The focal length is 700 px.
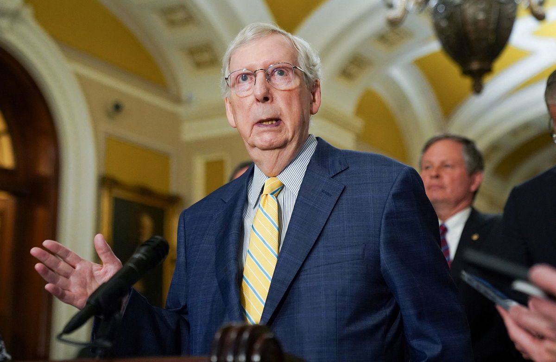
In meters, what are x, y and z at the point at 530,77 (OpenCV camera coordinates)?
(3.91, -1.61, 10.87)

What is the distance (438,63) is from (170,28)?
4.87 metres

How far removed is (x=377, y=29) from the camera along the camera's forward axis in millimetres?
8062

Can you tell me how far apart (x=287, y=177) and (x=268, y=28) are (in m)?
0.46

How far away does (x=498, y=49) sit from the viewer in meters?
4.59

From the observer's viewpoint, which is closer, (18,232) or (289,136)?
(289,136)

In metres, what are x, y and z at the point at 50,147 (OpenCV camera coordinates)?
(-2.12, -0.31, 6.53)

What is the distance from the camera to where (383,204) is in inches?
73.9

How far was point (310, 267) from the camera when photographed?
1845 millimetres

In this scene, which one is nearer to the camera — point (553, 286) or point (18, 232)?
point (553, 286)

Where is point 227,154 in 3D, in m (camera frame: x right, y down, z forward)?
(-0.57, -0.30, 7.96)

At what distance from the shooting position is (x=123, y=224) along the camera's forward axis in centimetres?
700

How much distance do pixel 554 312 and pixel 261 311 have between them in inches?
32.2

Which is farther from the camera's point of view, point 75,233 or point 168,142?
point 168,142

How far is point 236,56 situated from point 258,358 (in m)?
1.22

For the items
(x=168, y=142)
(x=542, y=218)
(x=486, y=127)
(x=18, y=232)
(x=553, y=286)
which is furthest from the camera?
(x=486, y=127)

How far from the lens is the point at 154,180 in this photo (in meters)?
7.62

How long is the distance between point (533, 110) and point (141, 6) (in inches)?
279

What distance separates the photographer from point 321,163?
2053 mm

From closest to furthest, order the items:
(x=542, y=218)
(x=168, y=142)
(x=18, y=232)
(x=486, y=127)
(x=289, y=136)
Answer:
(x=289, y=136)
(x=542, y=218)
(x=18, y=232)
(x=168, y=142)
(x=486, y=127)

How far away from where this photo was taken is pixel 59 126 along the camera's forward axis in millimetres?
6566

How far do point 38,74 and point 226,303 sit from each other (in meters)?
5.14

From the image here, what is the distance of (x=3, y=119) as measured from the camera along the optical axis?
6.41 m
